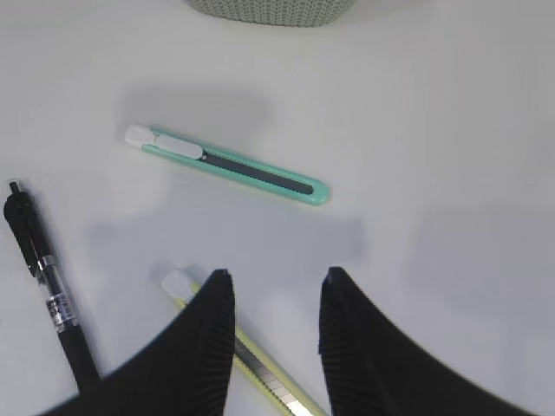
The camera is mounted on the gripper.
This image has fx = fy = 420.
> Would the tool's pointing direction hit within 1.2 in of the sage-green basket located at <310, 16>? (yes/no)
No
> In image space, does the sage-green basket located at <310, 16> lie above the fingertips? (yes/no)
Yes.
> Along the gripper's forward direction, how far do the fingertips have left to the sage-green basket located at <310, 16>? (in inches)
The sage-green basket located at <310, 16>: 8 in.
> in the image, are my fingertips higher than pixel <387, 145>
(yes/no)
No.
